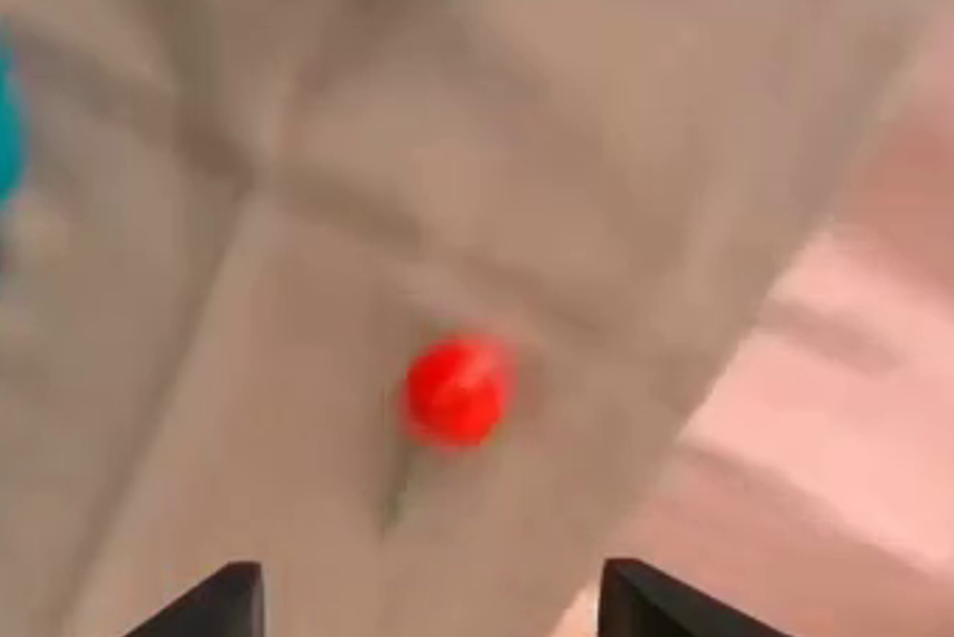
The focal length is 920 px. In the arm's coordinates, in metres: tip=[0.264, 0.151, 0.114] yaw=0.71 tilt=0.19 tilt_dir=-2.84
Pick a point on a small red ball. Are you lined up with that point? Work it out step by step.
Small red ball: pixel (461, 374)
Going straight down, the gripper lands at: (480, 396)
Offset right in the image ≈ -0.005 m
Offset up in the image ≈ 0.005 m
Image right, in the arm's axes = (cos(yaw), sin(yaw)) = (cos(0.71), sin(0.71)) = (0.758, 0.652)
Image up, in the arm's axes = (-sin(yaw), cos(yaw)) = (-0.652, 0.758)
Move = offset right · image right + offset up · image up = -0.005 · (0.758, 0.652) + 0.005 · (-0.652, 0.758) = (-0.007, 0.001) m
New position = tip + move = (0.264, 0.151) + (-0.007, 0.001) = (0.257, 0.152) m
Distance to move = √((-0.007)² + 0.001²) = 0.007 m
Lined up (within 0.02 m)? 0.007 < 0.02, so yes
